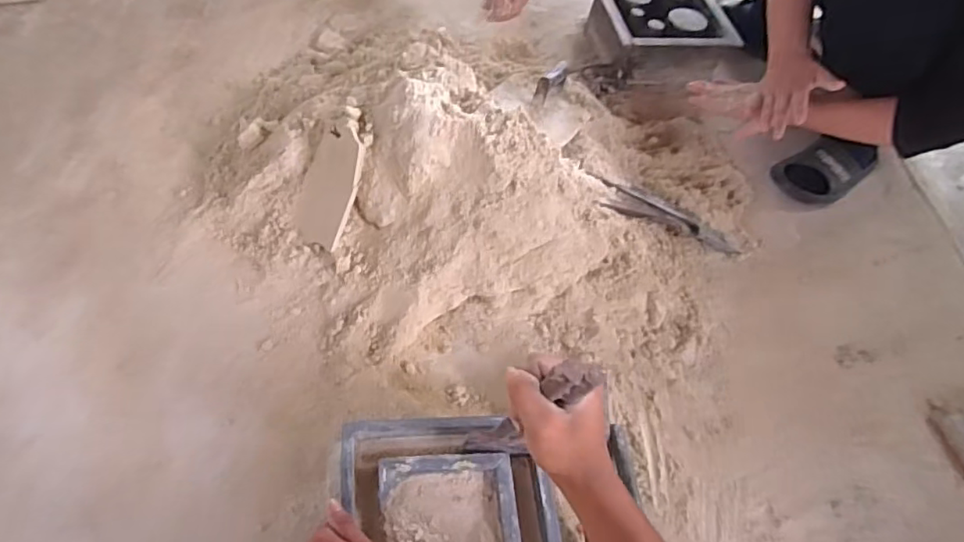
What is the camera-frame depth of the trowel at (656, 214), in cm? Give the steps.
Opposite edges: (586, 174), (739, 252)
Physical size across the view ~ 28.1 cm
Size in the image = sqrt((739 - 586)**2 + (252 - 174)**2) = 172 px
Focal length ~ 580 px
Depth = focal length * physical size / size in the image = 580 * 28.1 / 172 = 94.8 cm
